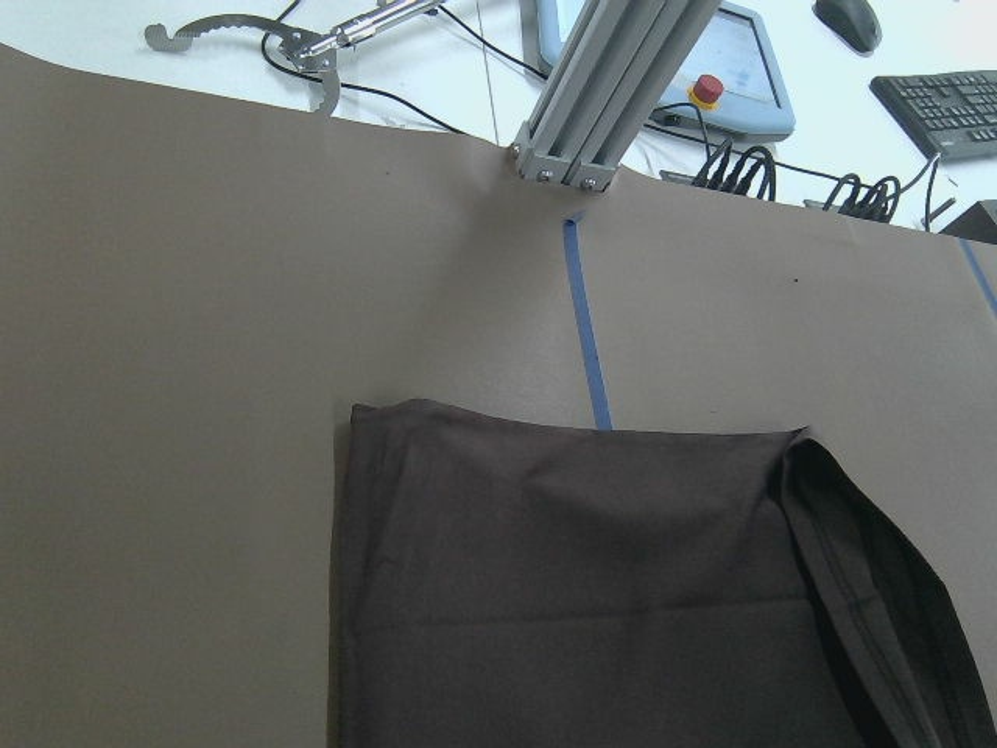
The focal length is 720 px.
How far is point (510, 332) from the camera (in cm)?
42.5
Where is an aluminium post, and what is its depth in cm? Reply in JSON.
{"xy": [584, 92], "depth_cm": 43.4}
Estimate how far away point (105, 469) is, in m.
0.32
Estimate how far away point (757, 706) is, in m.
0.36
